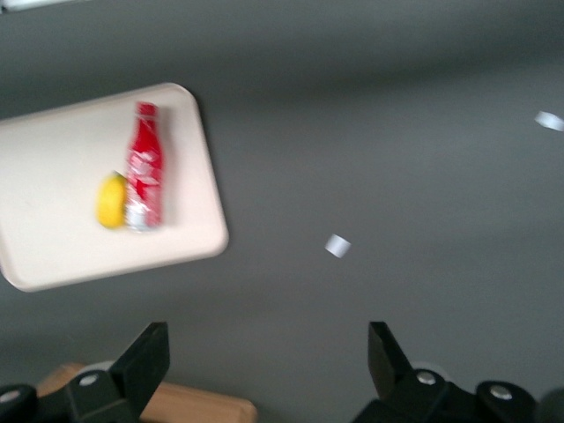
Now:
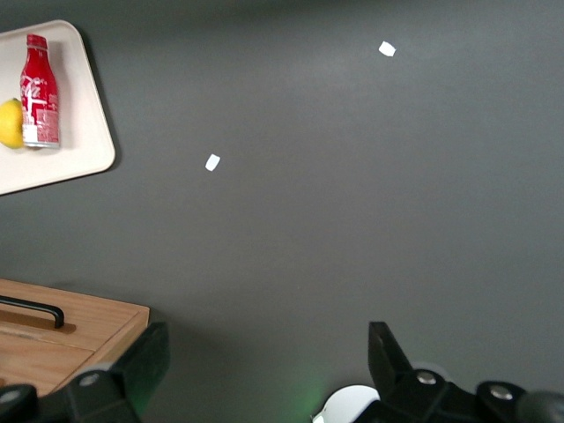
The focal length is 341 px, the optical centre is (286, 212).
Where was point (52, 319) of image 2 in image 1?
out of view
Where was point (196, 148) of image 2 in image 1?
[318, 228]
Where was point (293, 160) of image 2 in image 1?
[430, 245]
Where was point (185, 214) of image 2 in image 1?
[301, 302]
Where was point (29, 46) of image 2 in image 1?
[137, 116]
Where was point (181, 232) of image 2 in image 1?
[295, 321]
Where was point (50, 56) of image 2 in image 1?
[159, 125]
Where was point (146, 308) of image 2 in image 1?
[249, 404]
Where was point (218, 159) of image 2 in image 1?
[341, 240]
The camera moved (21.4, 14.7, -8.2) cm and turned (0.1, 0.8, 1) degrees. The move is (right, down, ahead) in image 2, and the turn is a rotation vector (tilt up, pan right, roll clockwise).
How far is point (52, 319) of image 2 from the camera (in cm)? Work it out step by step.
In image 1: out of view, so can't triangulate
Estimated depth ≈ 56.3 cm
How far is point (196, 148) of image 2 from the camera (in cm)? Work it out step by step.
In image 1: (318, 228)
Lens distortion: small
Without the rotation = (318, 228) rotated by (-0.1, -0.8, -1) degrees = (313, 228)
Parallax in x = 313 − 196 = 117 px
Pixels from centre = 313 − 286 = 27 px
Depth = (focal length × move right − pixels from centre × move ahead) / parallax = (341 × 21.4 − 27 × (-8.2)) / 117 = (7297.4 − (-221.4)) / 117 = 7518.8 / 117 = 64.3 cm
